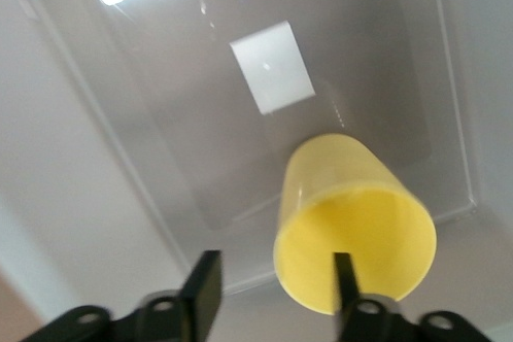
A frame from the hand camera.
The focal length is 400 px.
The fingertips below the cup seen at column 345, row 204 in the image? yes
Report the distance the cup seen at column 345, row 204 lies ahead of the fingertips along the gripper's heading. 9.0 cm
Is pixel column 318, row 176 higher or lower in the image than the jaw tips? higher
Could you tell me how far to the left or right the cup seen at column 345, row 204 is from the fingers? right by 3.8 cm
